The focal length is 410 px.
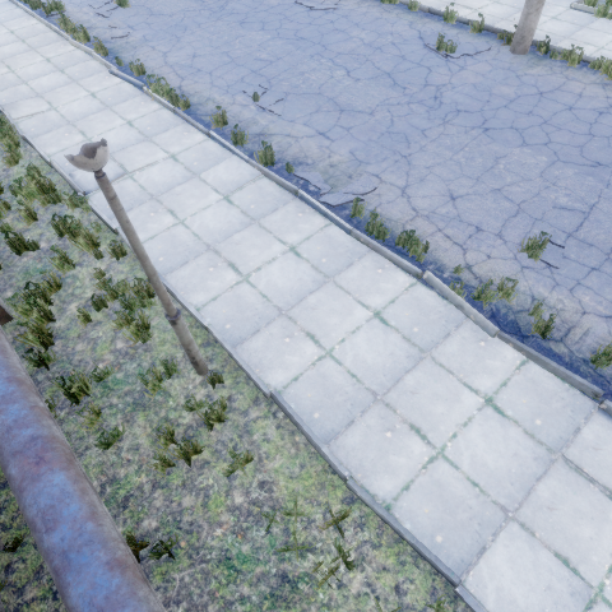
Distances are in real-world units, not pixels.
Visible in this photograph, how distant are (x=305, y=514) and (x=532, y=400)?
327 centimetres

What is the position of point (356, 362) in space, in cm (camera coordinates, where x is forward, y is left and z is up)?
(572, -72, -83)

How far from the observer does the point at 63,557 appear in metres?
3.22

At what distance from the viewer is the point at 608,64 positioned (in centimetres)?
1045

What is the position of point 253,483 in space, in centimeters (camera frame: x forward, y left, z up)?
(474, 63, -215)

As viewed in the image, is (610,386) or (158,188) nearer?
(610,386)

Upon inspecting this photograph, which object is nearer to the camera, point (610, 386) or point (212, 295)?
point (610, 386)

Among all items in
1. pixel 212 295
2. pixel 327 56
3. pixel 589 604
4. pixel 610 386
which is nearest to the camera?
pixel 589 604

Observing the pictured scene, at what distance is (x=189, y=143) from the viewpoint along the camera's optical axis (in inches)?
375

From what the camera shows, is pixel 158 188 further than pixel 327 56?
No

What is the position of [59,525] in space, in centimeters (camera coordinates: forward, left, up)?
(337, 211, -189)

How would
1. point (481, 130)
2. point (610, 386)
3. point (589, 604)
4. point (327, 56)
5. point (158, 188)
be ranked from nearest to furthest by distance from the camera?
1. point (589, 604)
2. point (610, 386)
3. point (158, 188)
4. point (481, 130)
5. point (327, 56)

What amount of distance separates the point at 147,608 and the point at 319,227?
608cm

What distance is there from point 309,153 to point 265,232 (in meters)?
2.57

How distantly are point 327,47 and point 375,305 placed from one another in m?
9.45

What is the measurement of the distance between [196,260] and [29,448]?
402 centimetres

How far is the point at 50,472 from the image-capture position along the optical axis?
3699 millimetres

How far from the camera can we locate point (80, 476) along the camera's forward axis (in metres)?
3.83

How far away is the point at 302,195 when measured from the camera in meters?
7.98

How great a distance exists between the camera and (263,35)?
13.1 meters

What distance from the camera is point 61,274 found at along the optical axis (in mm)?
7130

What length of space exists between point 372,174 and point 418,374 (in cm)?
463

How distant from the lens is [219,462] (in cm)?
492
